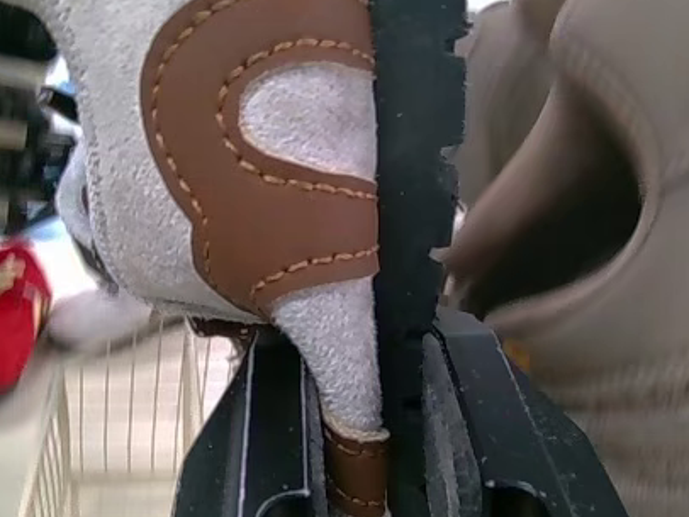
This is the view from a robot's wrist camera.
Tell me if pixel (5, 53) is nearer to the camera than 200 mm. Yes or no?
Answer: No.
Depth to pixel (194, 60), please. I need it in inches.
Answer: ~2.6 in.
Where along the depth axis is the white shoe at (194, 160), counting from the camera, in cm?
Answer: ~6.8 cm.
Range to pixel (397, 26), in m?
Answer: ~0.073 m.
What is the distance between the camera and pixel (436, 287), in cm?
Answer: ~7.9 cm.
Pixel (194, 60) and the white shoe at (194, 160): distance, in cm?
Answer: ~1.0 cm.
